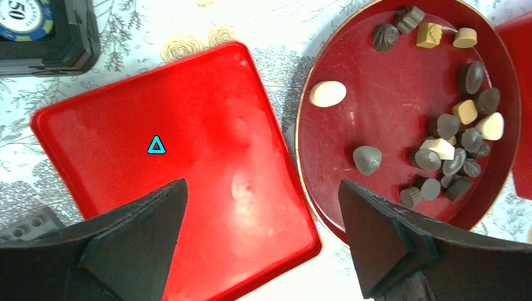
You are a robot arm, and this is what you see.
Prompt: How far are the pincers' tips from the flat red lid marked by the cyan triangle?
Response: Roughly 15.3cm.

